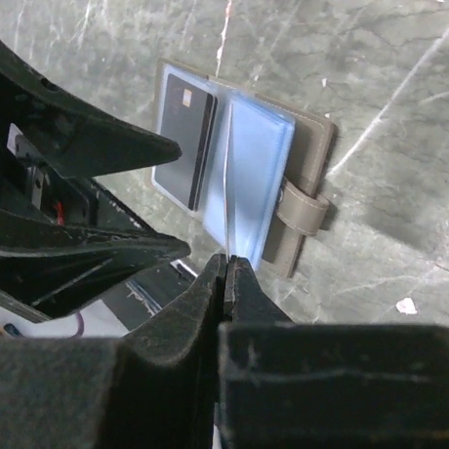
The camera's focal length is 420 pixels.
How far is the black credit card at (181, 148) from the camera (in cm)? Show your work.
True size ≈ 8.3 cm
Edges: (173, 197), (193, 86)
Size in the image = √((193 − 173)² + (197 − 86)²) = 113 px
Distance = focal length × true size / size in the image = 420 × 8.3 / 113 = 30.8 cm
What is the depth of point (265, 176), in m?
0.242
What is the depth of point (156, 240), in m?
0.209
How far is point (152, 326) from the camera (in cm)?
8.6
